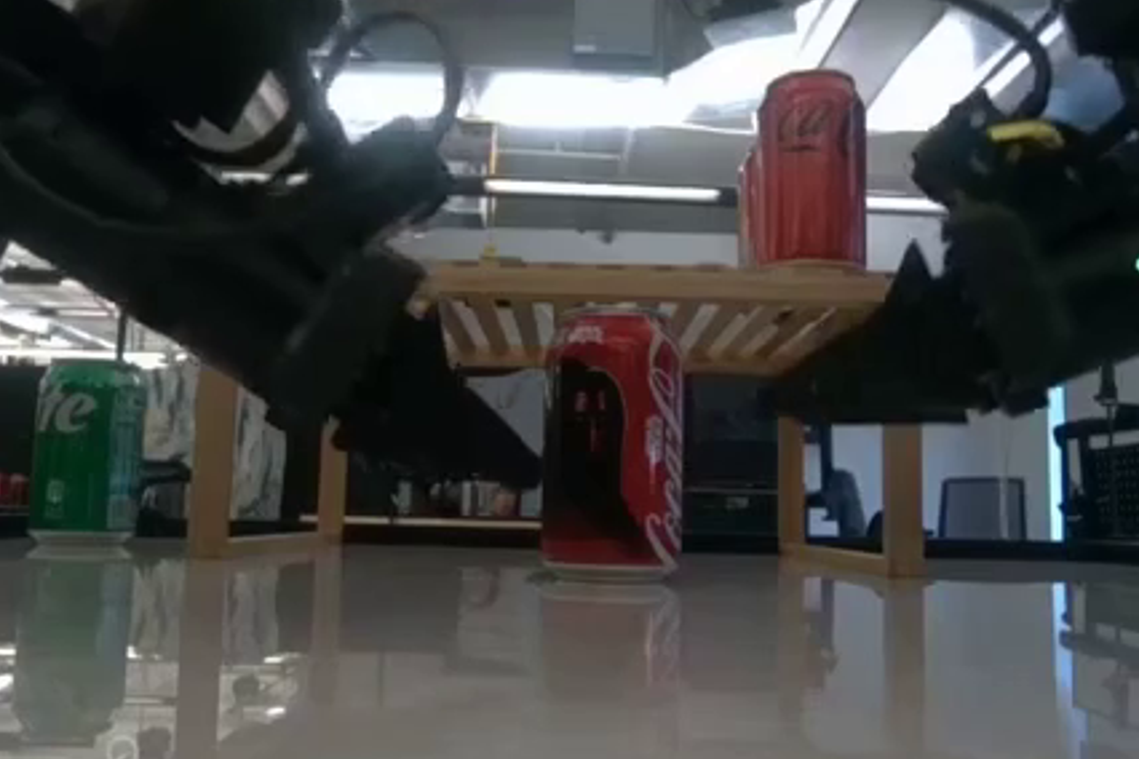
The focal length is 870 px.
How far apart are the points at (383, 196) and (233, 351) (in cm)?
7.4
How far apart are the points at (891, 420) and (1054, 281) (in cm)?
14.5
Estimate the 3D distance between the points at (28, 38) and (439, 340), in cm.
16.5
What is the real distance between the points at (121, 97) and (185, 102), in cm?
5.3
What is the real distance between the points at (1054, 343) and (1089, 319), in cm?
7.2
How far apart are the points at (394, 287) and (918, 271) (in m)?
0.167
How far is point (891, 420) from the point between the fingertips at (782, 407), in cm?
5.9
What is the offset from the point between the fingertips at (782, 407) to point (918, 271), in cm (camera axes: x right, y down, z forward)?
2.2, -4.3, -8.8
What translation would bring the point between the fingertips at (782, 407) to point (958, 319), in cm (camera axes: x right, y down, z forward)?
3.3, -2.7, -9.2
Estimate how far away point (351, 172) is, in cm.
30.0
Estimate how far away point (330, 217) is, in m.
0.296
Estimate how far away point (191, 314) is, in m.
0.289
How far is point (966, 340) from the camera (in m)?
0.276
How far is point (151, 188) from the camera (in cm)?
28.1
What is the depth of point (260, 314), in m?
0.290
